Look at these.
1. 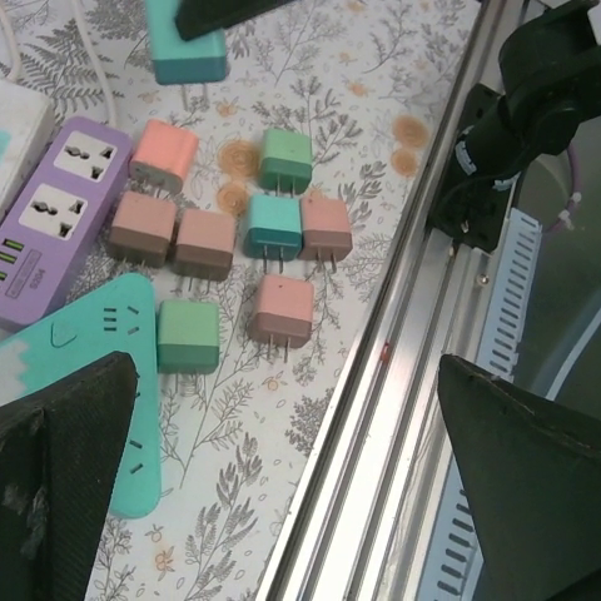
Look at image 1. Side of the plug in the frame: left.
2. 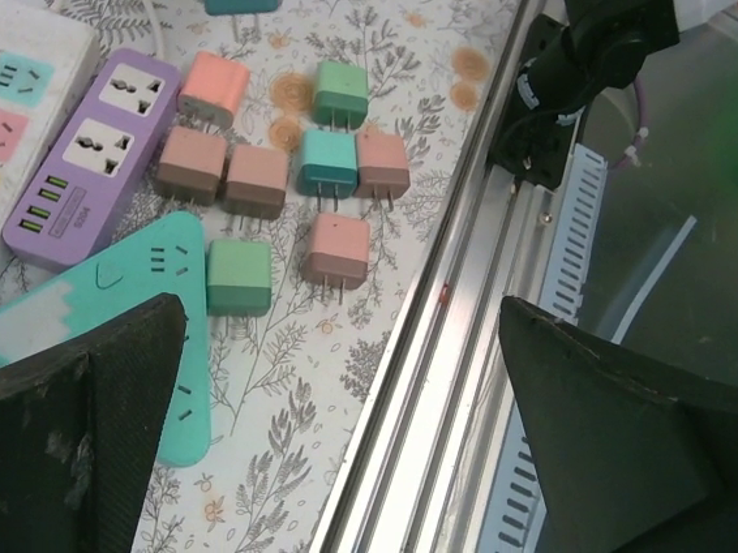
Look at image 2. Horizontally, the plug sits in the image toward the left.
